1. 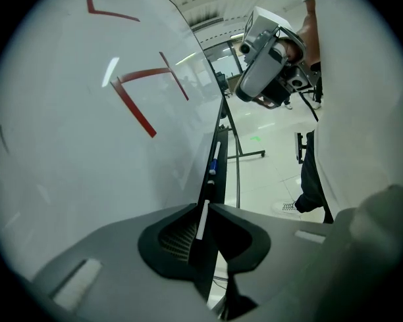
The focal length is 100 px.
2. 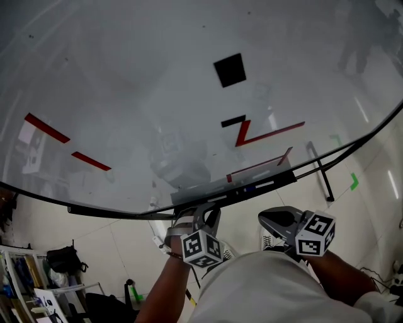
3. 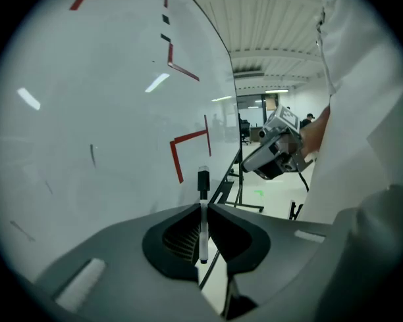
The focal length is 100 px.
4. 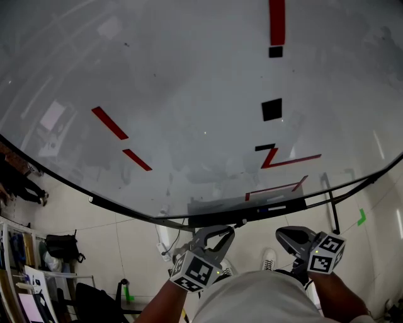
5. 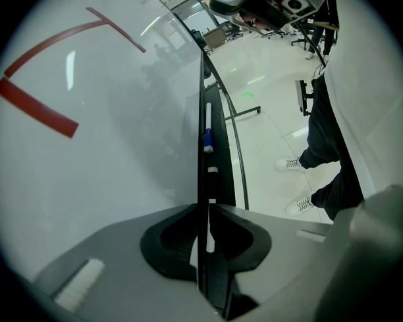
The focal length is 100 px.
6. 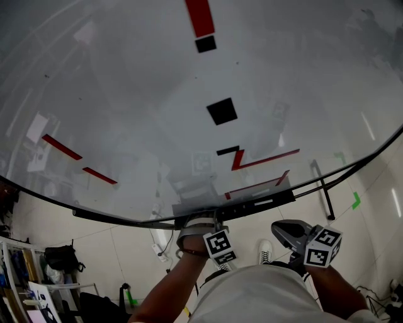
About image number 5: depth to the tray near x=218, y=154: 14 cm
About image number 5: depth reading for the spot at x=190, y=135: 14 cm
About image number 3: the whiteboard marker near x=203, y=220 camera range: 11 cm
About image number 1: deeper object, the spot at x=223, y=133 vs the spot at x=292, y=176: the spot at x=292, y=176
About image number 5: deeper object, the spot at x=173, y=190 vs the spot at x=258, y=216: the spot at x=173, y=190
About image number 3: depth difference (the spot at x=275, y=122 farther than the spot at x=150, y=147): 6 cm
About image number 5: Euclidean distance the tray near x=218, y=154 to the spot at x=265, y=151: 87 cm
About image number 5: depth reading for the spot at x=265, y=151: 81 cm
